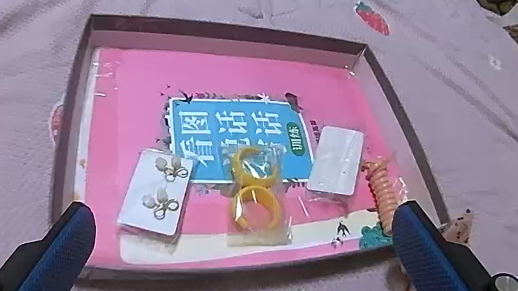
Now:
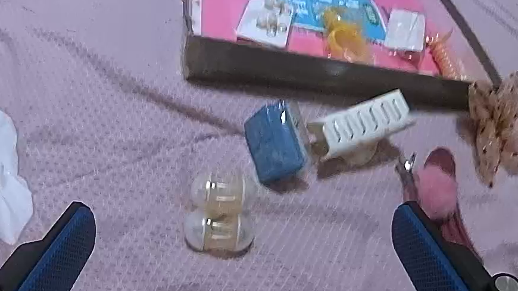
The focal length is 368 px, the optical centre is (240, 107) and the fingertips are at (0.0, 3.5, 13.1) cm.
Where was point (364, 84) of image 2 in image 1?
[270, 269]
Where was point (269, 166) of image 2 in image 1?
out of view
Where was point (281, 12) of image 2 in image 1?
[175, 177]
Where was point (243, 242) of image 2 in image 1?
out of view
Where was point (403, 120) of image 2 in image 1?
out of view
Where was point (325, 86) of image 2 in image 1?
[223, 276]
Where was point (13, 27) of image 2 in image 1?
out of view
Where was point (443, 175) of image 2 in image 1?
out of view
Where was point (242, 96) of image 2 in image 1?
out of view
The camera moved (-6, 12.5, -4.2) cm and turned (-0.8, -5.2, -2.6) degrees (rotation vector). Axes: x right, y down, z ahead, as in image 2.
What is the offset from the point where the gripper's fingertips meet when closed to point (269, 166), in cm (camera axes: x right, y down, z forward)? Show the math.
In image 1: out of view, so can't triangulate
Estimated depth ≈ 21.5 cm
Right of the camera = (x − centre x) × depth / focal length = (269 − 240) × 21.5 / 368 = 1.7 cm
Down from the camera = (y − centre y) × depth / focal length = (166 − 107) × 21.5 / 368 = 3.4 cm
From the fingertips = (right, down, depth) − fingertips = (1.7, 3.4, 21.5) − (0.0, 3.5, 13.1) = (1.7, -0.1, 8.4) cm
Would closing now pinch that exact spot? no
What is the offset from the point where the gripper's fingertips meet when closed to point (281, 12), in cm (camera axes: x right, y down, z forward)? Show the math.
In image 1: (175, 177)
Lens distortion: small
Corrected for the turn = (175, 177) rotated by (0.8, 5.2, 2.6) degrees = (206, 169)
Disparity in y = 169 − 12 = 157 px
Pixels from centre = 169 − 107 = 62 px
Depth = (focal length × move down − pixels from centre × move ahead) / disparity = (368 × 12.5 − 62 × (-4.2)) / 157 = (4600 − (-260.4)) / 157 = 4860.4 / 157 = 31.0 cm
Right of the camera ≈ 3.6 cm
Down from the camera ≈ -8.3 cm
From the fingertips = (right, down, depth) − fingertips = (3.6, -8.3, 31.0) − (0.0, 3.5, 13.1) = (3.6, -11.8, 17.9) cm
Would closing now pinch that exact spot? no
